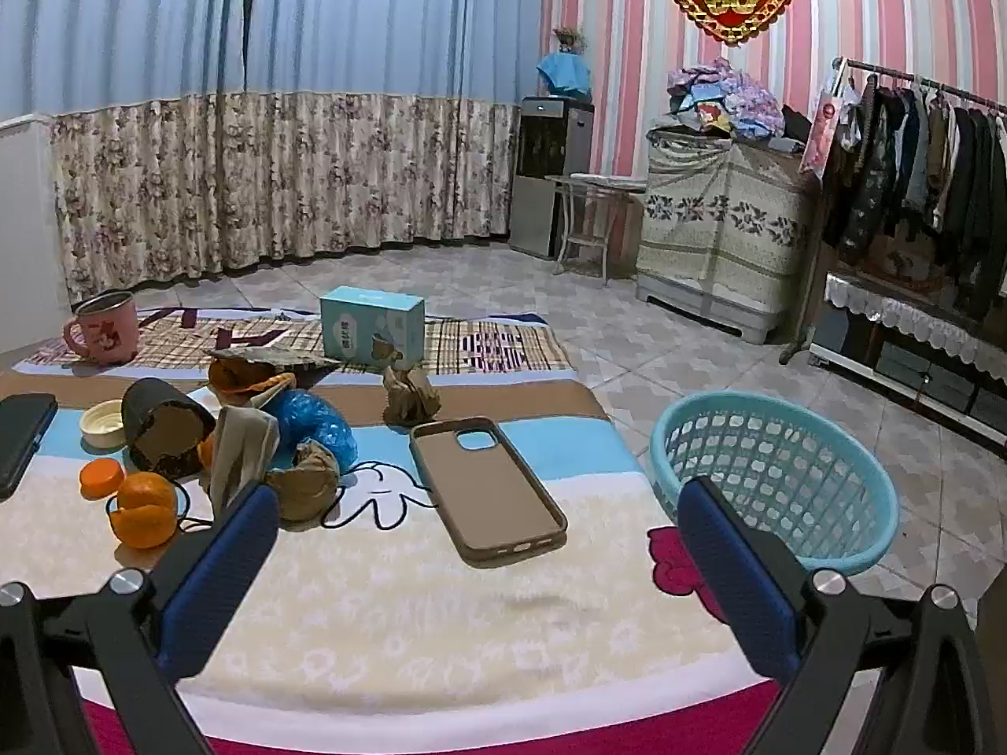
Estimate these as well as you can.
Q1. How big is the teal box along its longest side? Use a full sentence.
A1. Based on the photo, the length of the teal box is estimated at 11.6 centimeters.

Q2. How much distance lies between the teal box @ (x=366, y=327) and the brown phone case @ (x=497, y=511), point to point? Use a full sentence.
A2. Measured in 3D, the distance from the teal box @ (x=366, y=327) to the brown phone case @ (x=497, y=511) is 26.5 centimeters.

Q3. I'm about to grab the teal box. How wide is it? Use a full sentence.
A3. To grasp the teal box, the gripper must open about 8.1 centimeters.

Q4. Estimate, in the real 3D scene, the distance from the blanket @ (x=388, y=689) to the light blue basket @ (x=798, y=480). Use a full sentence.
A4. The blanket @ (x=388, y=689) and the light blue basket @ (x=798, y=480) are 46.2 centimeters apart.

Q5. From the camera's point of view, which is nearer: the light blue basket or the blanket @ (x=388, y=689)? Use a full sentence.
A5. When the light blue basket and the blanket @ (x=388, y=689) are compared by distance to the camera, the closer is the blanket.

